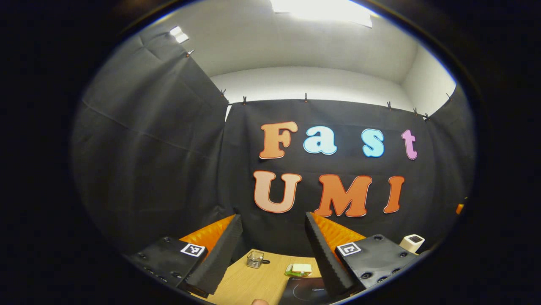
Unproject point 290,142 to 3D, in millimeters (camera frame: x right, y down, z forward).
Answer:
(145, -94, 941)

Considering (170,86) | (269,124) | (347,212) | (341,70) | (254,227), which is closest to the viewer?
(170,86)

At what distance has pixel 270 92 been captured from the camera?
2.050 metres

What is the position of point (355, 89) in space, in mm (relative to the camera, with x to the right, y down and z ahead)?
(1436, -1234, 1710)

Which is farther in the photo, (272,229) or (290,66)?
(290,66)

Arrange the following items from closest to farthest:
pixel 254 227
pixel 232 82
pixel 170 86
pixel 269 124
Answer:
1. pixel 170 86
2. pixel 254 227
3. pixel 269 124
4. pixel 232 82

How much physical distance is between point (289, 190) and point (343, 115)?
0.738m

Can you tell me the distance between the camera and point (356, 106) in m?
0.874

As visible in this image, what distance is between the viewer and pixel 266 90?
6.847 ft

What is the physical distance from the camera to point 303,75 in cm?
201.9

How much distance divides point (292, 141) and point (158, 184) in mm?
878

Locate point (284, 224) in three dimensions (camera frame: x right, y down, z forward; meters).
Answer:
(0.091, 0.527, 0.780)

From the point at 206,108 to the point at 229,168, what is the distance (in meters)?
0.544

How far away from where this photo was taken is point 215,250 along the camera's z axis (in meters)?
0.073

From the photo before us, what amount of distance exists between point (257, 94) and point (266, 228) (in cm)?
217.4

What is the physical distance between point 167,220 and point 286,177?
783mm

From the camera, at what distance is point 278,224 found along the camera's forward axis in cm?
79.1

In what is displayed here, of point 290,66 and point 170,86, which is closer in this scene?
point 170,86

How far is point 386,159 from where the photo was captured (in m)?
0.689

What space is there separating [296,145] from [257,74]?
7.412 feet

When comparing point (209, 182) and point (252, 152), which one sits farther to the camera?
point (252, 152)

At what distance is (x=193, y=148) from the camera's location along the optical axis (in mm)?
734

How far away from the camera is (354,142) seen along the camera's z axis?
796 mm
